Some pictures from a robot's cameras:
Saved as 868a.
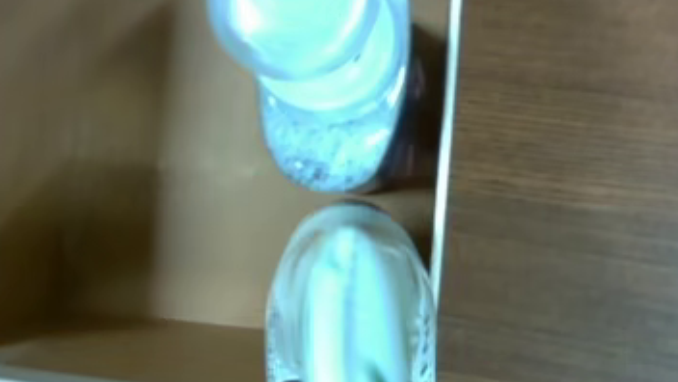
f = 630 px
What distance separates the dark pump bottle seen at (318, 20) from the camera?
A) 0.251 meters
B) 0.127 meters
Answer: B) 0.127 meters
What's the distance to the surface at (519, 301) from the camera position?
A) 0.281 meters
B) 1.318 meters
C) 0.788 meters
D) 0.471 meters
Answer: A) 0.281 meters
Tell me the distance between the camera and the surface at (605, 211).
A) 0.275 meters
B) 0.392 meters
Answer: A) 0.275 meters
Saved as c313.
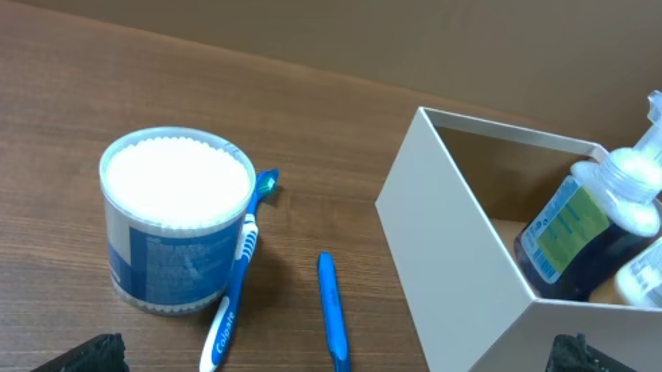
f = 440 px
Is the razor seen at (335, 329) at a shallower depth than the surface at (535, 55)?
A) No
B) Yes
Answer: B) Yes
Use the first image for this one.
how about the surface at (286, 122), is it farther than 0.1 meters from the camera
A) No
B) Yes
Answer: B) Yes
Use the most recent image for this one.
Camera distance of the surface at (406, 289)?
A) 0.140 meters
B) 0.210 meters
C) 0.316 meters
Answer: C) 0.316 meters
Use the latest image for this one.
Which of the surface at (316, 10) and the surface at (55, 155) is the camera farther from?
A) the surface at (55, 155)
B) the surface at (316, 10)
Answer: B) the surface at (316, 10)
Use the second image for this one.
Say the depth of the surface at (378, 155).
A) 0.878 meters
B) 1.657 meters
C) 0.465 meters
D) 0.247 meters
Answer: C) 0.465 meters
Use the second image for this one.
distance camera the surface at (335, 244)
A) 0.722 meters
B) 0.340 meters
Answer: B) 0.340 meters
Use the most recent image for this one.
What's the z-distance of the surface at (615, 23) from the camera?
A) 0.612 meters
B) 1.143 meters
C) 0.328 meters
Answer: A) 0.612 meters
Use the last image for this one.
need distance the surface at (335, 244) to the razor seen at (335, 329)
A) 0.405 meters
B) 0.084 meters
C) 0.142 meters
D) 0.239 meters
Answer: B) 0.084 meters
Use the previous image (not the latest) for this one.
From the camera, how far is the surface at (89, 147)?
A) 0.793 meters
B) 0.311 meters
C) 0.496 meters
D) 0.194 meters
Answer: B) 0.311 meters
